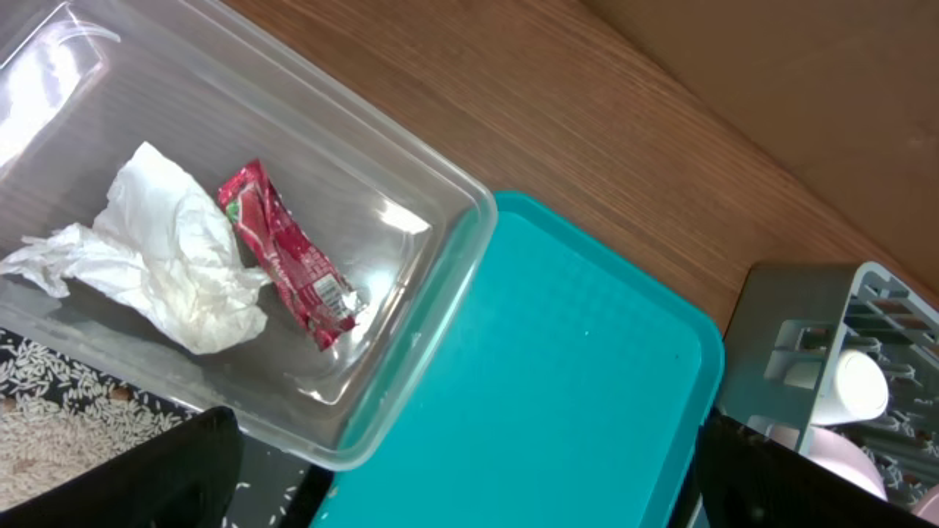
Which way should the end effector shift to line up with the teal tray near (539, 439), left or right? Tell me briefly.
Pretty sure it's right.

So how far away from us is the teal tray in this picture? Tell me briefly.
Depth: 16.0 inches.

Give the lateral move that would center the gripper on the red wrapper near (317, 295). Tell me briefly.
Just about 4.1 inches left.

From fingertips to the white napkin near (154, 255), what's the distance? Tell me briefly.
Estimated at 10.7 inches.

The red wrapper — depth? Tell me briefly.
Around 12.6 inches.

Given the wrist camera frame, should the end effector be moved up or down to point directly at the teal tray? Tell me briefly.
Down, toward the teal tray.

